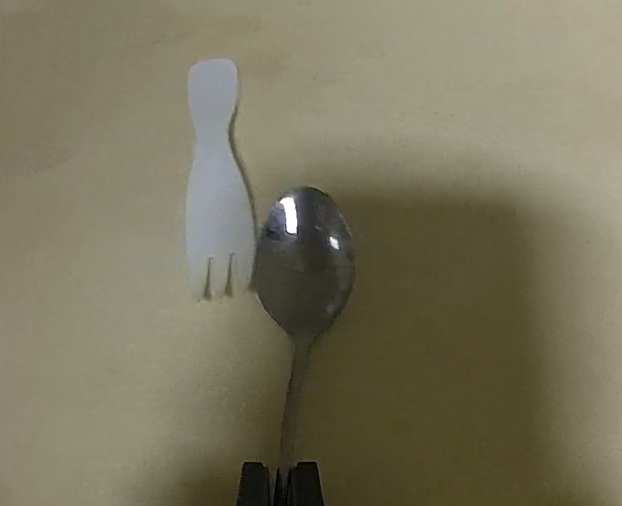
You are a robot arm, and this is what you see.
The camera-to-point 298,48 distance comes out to 20.8 cm.
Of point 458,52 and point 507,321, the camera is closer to point 507,321.
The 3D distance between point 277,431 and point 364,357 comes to 3.3 cm.
